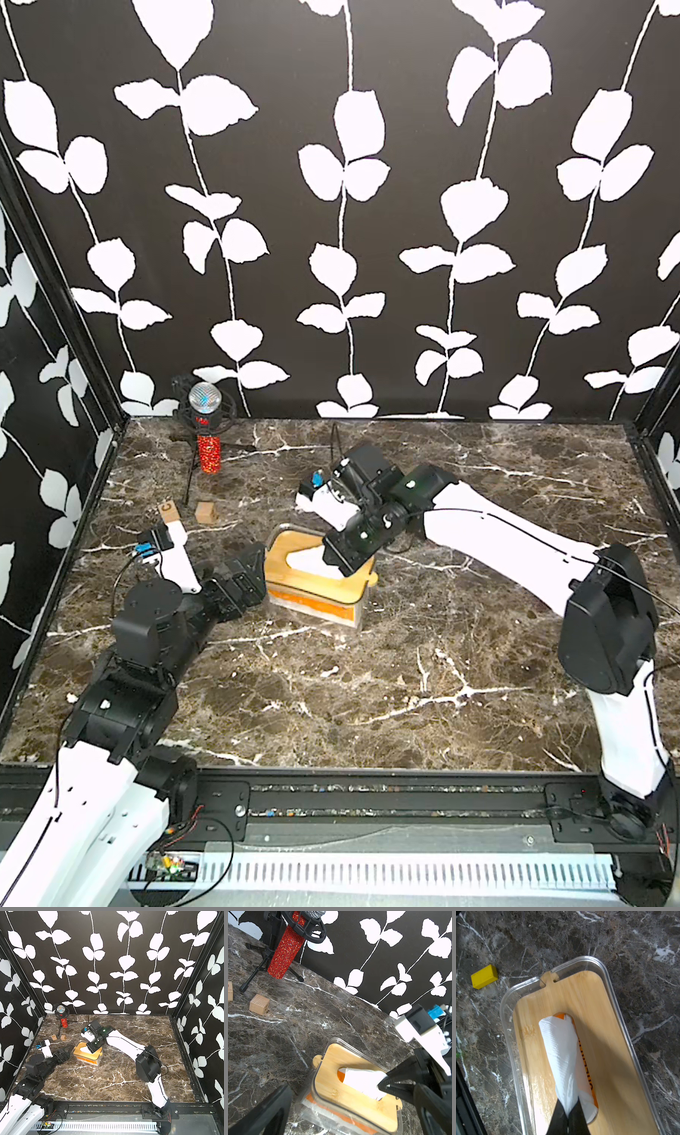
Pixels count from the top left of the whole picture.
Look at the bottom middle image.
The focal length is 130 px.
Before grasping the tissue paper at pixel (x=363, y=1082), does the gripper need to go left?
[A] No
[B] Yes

[A]

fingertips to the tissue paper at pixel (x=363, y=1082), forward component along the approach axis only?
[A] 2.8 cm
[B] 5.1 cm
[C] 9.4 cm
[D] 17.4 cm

[C]

